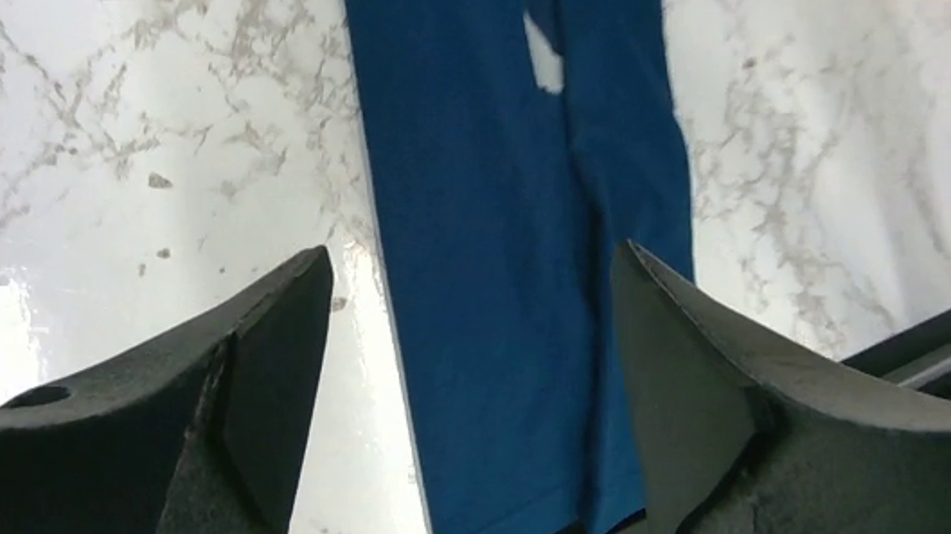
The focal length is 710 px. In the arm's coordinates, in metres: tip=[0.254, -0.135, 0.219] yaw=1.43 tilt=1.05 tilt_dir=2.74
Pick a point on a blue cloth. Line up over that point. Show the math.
Blue cloth: at (515, 178)
Spot straight below the gripper: (284, 258)
Error right in the picture ≈ 0.130 m
Error up in the picture ≈ 0.046 m
Picture right, in the arm's axes = (cos(yaw), sin(yaw)) = (cos(1.43), sin(1.43)) = (0.140, 0.990)
Picture up, in the arm's axes = (-sin(yaw), cos(yaw)) = (-0.990, 0.140)
Move = error right × picture right + error up × picture up = 0.130 × (0.140, 0.990) + 0.046 × (-0.990, 0.140) = (-0.027, 0.135) m
Target = tip + move = (0.254, -0.135) + (-0.027, 0.135) = (0.227, 0.000) m
Length of the move = √((-0.027)² + 0.135²) = 0.138 m
Already lined up (within 0.02 m)? 0.138 ≥ 0.02, so no
